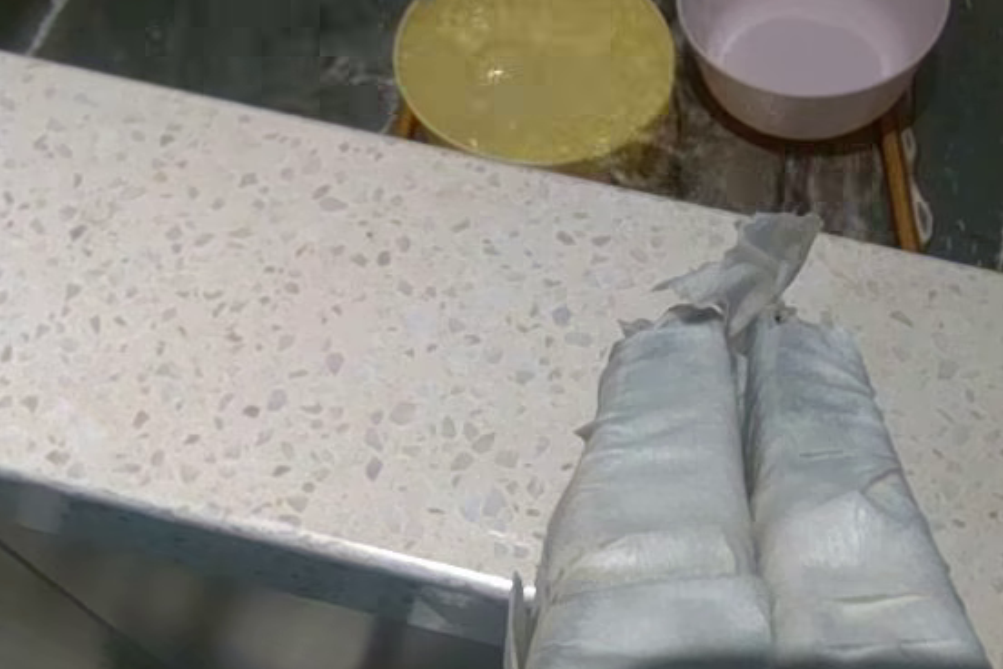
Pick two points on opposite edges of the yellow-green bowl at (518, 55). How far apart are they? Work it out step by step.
Actual size: about 12.2 cm
Endpoints: (396, 39), (674, 76)
Apparent size = sqrt((674 - 396)^2 + (76 - 39)^2) = 280 px
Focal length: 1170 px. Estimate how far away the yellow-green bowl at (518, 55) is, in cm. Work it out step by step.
Depth = focal length * actual size / apparent size = 1170 * 12.2 / 280 = 51.0 cm
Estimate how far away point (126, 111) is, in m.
0.273
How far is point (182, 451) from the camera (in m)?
0.239
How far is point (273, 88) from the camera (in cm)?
54.2
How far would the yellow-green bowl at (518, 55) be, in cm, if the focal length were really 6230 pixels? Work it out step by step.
Depth = focal length * actual size / apparent size = 6230 * 12.2 / 280 = 271.4 cm
